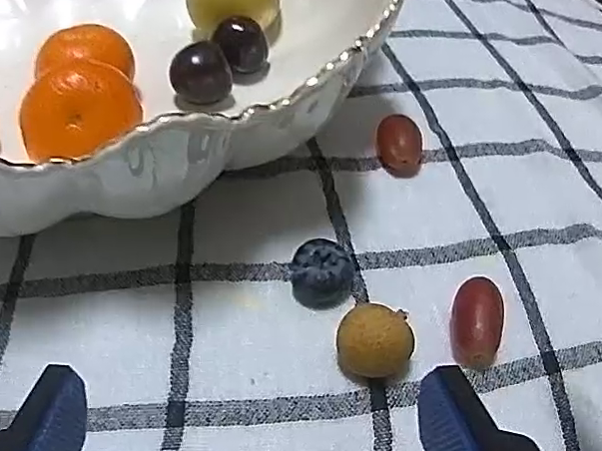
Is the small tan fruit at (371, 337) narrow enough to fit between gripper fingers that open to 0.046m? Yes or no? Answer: Yes.
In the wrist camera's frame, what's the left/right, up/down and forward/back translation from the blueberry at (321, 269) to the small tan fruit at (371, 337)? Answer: Right 0.012m; down 0.018m; back 0.025m.
